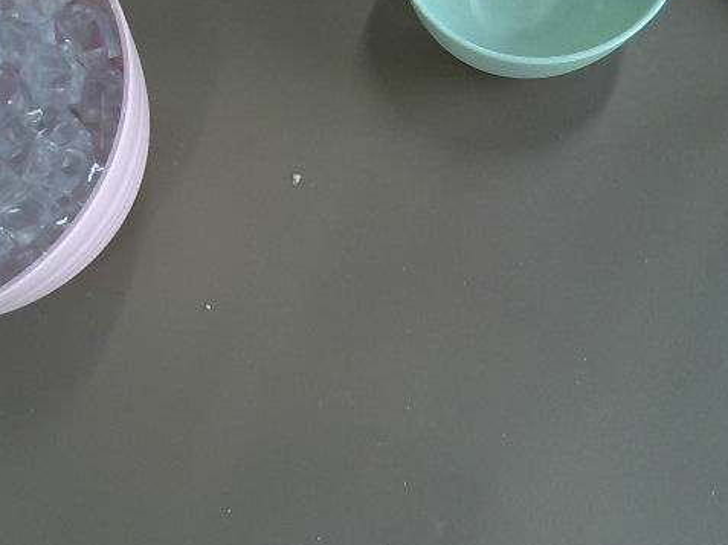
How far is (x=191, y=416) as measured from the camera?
0.36m

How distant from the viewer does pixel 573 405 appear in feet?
1.13

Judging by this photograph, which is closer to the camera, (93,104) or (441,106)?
(93,104)

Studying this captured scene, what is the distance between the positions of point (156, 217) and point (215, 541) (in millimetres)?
170

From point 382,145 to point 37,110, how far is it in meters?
0.17

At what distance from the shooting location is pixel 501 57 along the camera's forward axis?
321 mm

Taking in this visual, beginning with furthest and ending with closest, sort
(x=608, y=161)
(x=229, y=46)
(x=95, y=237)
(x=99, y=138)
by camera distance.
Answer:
(x=229, y=46) > (x=608, y=161) > (x=99, y=138) > (x=95, y=237)

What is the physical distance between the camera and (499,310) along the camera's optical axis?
0.36 meters

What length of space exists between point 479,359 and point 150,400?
0.17 metres

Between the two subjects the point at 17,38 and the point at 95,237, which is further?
the point at 17,38

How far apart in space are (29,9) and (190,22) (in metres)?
0.09

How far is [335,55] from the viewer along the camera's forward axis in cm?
39.0

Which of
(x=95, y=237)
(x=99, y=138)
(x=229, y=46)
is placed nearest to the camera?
(x=95, y=237)

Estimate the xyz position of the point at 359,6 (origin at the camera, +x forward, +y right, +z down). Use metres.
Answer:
(0.395, -0.003, -0.149)

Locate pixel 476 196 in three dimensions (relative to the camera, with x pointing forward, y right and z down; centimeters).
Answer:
(36.9, 5.9, -4.0)

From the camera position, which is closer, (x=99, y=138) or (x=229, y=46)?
(x=99, y=138)

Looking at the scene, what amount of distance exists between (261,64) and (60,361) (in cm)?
19.3

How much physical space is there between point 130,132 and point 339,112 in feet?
0.42

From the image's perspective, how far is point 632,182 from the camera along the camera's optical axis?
364 mm

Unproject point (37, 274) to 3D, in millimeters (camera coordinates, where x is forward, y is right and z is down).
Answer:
(281, -131, 1)

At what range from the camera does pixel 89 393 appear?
0.36 metres

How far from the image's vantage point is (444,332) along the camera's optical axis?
35.7cm

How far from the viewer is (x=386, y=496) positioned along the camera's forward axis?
1.130 ft
